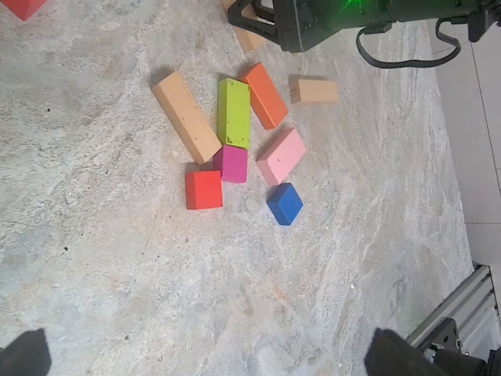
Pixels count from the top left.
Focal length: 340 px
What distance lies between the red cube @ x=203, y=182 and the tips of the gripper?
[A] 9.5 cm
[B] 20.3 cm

B

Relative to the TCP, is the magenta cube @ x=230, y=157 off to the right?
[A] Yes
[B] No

A

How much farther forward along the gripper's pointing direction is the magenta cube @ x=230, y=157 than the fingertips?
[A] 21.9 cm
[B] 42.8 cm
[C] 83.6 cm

A

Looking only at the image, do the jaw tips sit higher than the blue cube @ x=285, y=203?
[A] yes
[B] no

B

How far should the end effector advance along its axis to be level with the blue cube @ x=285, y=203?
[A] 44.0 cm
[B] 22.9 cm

B

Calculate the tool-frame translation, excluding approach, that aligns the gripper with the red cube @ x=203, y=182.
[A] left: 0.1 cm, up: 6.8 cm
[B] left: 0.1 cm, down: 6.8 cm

B

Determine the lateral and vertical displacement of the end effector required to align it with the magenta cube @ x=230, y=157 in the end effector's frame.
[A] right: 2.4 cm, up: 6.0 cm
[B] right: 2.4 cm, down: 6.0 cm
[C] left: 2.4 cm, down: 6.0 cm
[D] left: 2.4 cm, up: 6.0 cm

B

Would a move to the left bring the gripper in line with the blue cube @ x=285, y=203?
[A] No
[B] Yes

A

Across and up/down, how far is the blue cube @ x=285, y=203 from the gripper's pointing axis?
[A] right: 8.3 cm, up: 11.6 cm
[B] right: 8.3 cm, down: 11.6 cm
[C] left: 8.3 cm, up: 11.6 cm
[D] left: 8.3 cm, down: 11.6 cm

B

